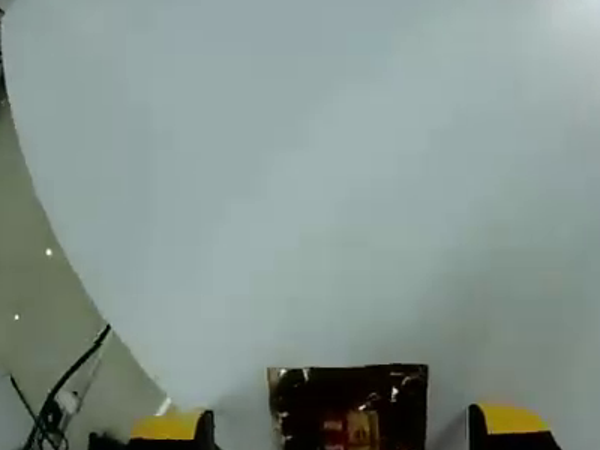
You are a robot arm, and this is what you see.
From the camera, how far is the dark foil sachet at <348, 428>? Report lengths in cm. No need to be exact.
11 cm
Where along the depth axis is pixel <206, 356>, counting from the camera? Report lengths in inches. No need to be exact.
5 in
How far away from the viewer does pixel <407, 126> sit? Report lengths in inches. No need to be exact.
5 in
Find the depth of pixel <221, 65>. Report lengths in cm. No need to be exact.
15 cm
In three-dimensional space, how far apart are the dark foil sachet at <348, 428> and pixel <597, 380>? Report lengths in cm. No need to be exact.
14 cm
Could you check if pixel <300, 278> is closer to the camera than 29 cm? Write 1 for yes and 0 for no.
1
